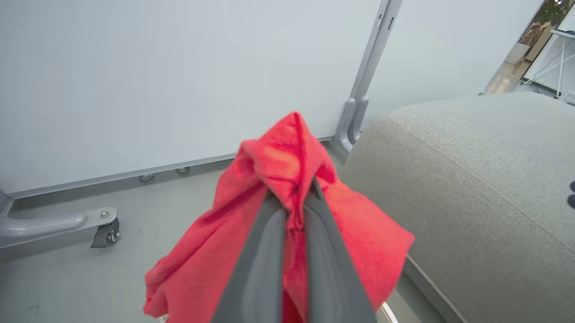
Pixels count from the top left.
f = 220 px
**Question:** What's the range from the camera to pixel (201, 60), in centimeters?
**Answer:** 47.0

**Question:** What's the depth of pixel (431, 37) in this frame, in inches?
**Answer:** 29.4

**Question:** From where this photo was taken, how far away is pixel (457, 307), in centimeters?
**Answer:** 38.0

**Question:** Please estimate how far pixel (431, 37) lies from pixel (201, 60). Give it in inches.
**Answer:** 30.3

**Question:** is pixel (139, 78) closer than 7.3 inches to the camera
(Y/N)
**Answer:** N

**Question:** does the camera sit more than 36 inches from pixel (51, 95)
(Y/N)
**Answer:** N

